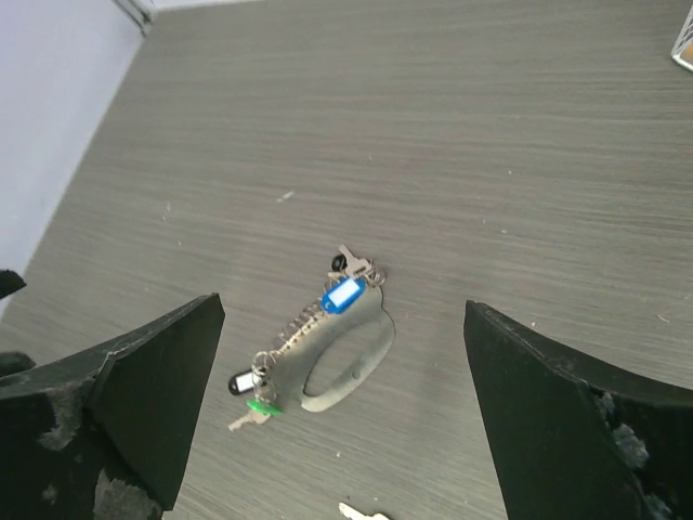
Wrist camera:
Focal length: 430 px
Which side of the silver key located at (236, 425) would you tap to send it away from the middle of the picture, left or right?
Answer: right
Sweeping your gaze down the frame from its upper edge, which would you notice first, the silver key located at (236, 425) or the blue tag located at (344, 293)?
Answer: the blue tag
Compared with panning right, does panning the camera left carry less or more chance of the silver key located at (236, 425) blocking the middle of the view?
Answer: more
